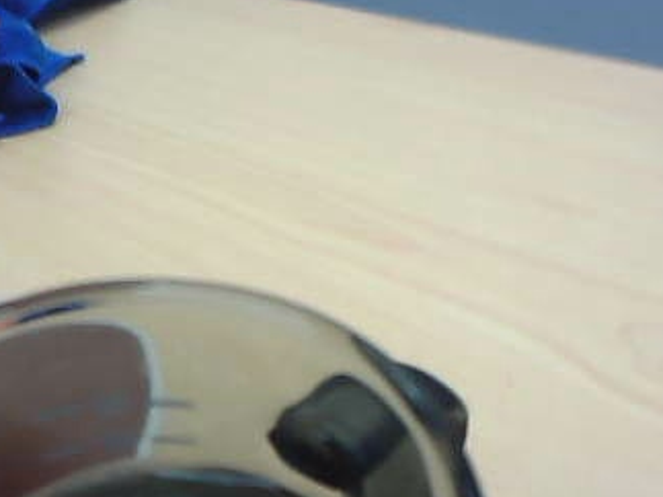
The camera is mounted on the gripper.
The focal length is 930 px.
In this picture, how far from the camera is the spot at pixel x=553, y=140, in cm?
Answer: 42.9 cm
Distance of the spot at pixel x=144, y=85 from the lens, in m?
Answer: 0.517 m
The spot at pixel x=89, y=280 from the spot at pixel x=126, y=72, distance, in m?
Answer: 0.208 m
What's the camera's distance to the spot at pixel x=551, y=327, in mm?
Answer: 321 mm
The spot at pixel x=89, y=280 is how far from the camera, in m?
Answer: 0.361 m
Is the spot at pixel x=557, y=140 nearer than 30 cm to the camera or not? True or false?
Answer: False
